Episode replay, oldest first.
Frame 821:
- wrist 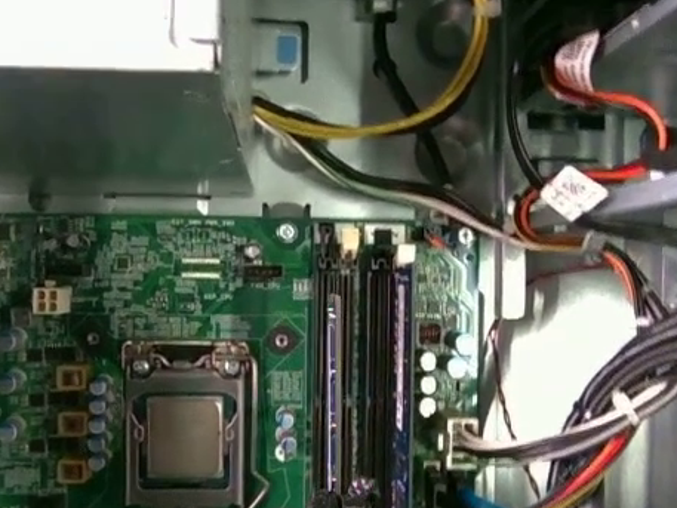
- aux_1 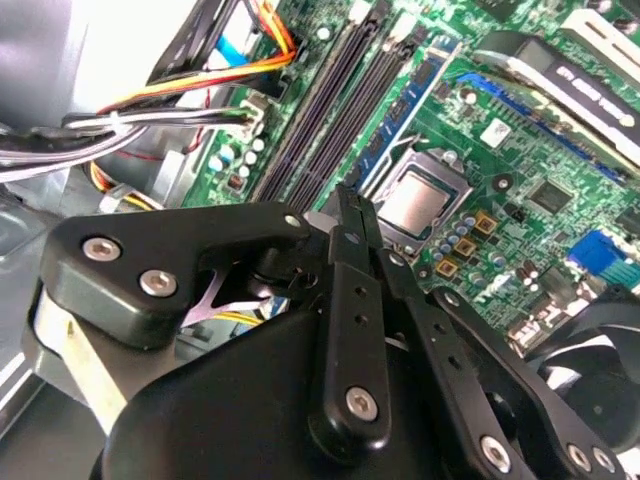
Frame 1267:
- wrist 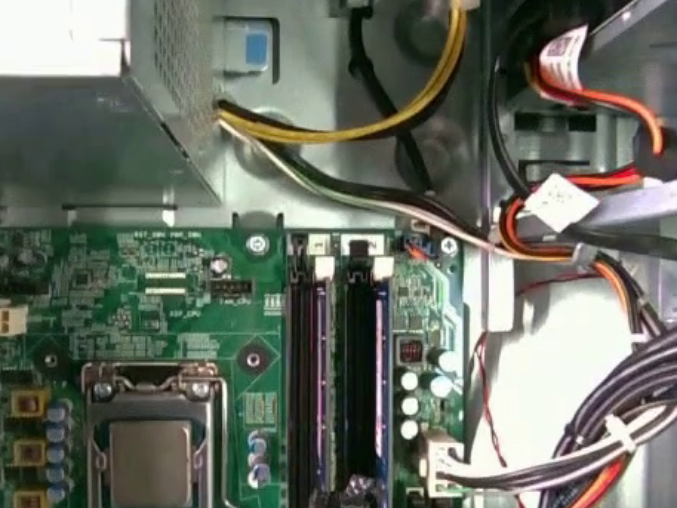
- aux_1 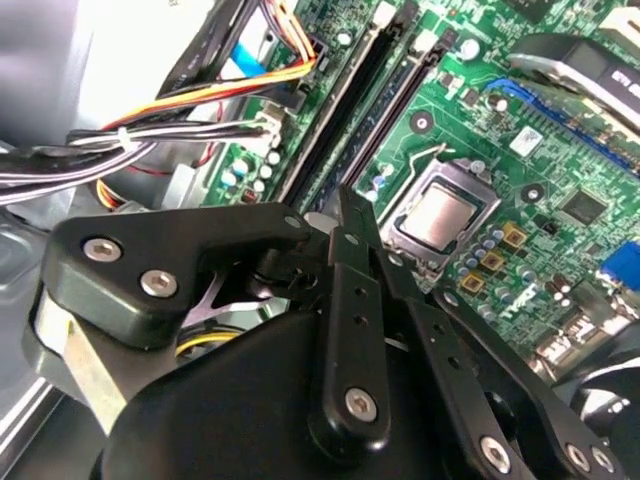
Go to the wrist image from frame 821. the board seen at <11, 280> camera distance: 22.5 centimetres
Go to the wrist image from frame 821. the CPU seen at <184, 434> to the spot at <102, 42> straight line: 16.8 centimetres
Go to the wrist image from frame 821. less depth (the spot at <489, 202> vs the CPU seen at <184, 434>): the CPU seen at <184, 434>
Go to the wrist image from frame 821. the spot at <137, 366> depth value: 22.7 centimetres
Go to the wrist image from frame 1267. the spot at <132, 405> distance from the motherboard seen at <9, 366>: 4.9 centimetres
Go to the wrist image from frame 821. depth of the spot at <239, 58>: 14.2 centimetres
